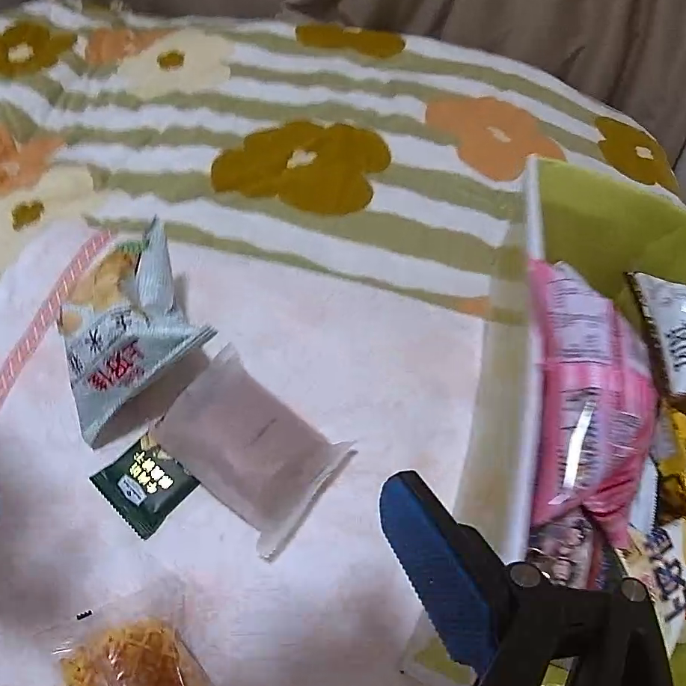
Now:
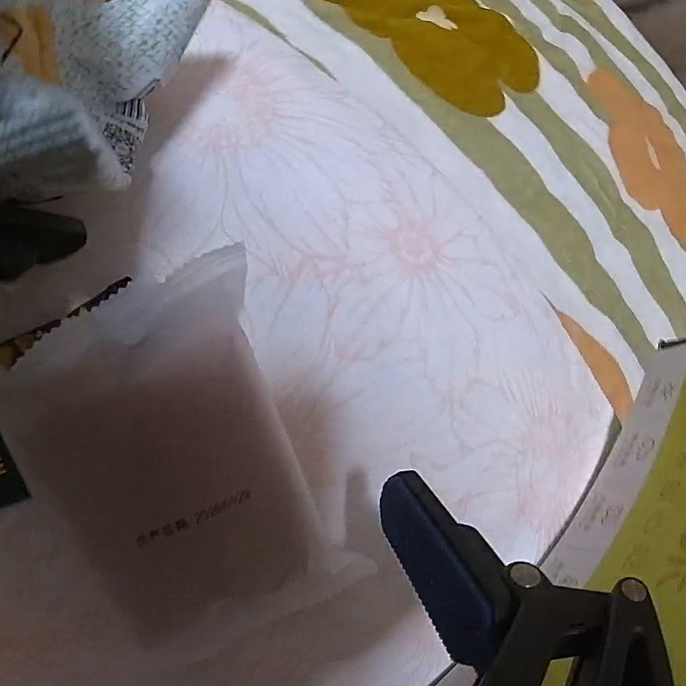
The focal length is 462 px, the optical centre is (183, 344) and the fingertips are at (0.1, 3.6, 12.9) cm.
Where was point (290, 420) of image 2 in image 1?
[288, 405]
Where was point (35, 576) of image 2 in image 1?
[205, 534]
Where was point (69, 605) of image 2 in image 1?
[229, 543]
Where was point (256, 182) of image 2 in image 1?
[229, 321]
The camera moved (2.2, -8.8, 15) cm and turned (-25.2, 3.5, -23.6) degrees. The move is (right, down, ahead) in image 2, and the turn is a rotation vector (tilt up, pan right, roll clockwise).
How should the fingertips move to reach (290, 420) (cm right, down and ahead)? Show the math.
In image 1: (288, 405)
Lens distortion: small
With the camera's turn undone = (288, 405) rotated by (25.2, -3.5, 23.6) degrees = (270, 236)
Shift in y = 236 - 420 = -184 px
Pixels from centre = 236 - 344 = -108 px
Depth = (focal length · move down - pixels from centre · move ahead) / shift = (462 · (-8.8) - (-108) · 15) / (-184) = (-4065.6 - (-1620)) / (-184) = -2445.6 / (-184) = 13.3 cm
Right of the camera = (x - centre x) · depth / focal length = (290 - 183) · 13.3 / 462 = 3.1 cm
Down from the camera = (y - centre y) · depth / focal length = (420 - 344) · 13.3 / 462 = 2.2 cm
From the fingertips = (right, down, depth) - fingertips = (3.1, 2.2, 13.3) - (0.1, 3.6, 12.9) = (3.0, -1.4, 0.4) cm
Between the fingers? maybe
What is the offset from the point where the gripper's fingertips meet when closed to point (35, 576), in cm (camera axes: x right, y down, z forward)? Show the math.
In image 1: (205, 534)
Lens distortion: large, but it has little effect on this depth
With the camera's turn undone = (205, 534) rotated by (25.2, -3.5, 23.6) degrees = (144, 314)
Shift in y = 314 - 576 = -262 px
Pixels from centre = 314 - 344 = -30 px
Depth = (focal length · move down - pixels from centre · move ahead) / shift = (462 · (-8.8) - (-30) · 15) / (-262) = (-4065.6 - (-450)) / (-262) = -3615.6 / (-262) = 13.8 cm
Right of the camera ≈ -5.1 cm
Down from the camera ≈ 8.0 cm
From the fingertips = (right, down, depth) - fingertips = (-5.1, 8.0, 13.8) - (0.1, 3.6, 12.9) = (-5.2, 4.4, 0.9) cm
Between the fingers? no
